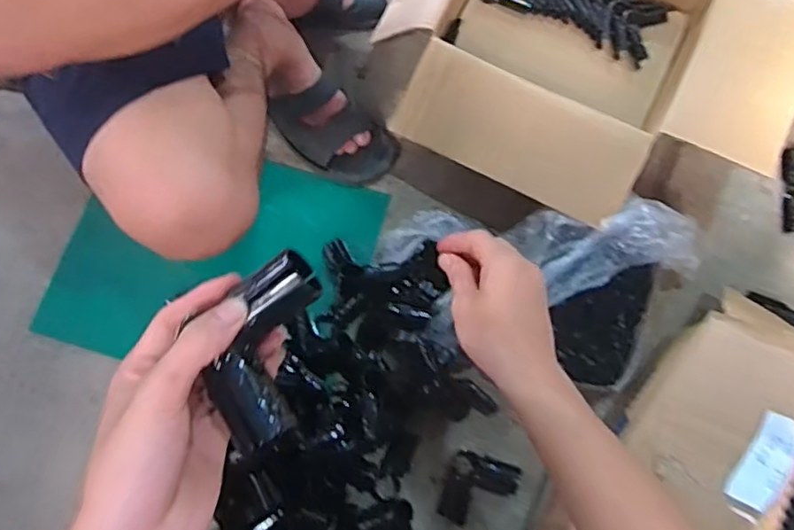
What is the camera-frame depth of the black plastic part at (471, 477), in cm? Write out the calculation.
Edges: (483, 455), (460, 526)
Real size across the line of sight ≈ 8.9 cm
Apparent size = √((483 − 460)² + (526 − 455)²) = 75 px
Focal length ≈ 650 px
Depth = focal length × real size / apparent size = 650 × 8.9 / 75 = 77.1 cm
